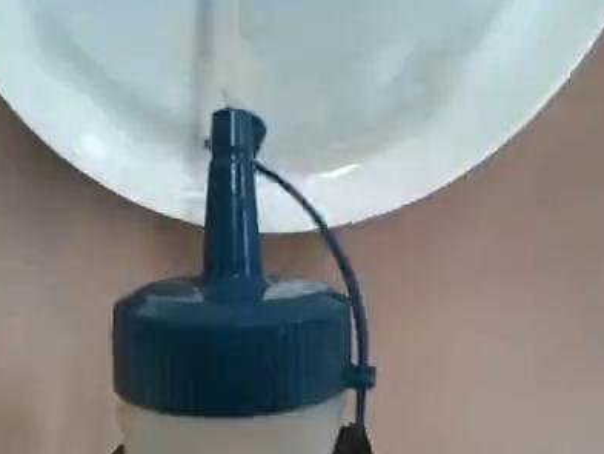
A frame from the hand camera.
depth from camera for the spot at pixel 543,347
12.4 inches
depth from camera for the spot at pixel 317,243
9.2 inches
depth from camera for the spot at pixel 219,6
6.8 inches
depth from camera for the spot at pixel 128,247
8.3 inches
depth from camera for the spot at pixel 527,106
7.5 inches
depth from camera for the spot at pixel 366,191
7.9 inches
